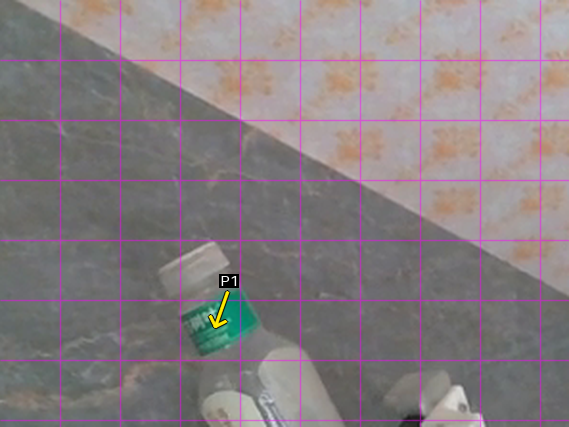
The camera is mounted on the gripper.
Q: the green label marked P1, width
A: about 2.7cm
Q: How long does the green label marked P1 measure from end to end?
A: about 3.9cm
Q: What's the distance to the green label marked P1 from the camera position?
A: about 42.7cm
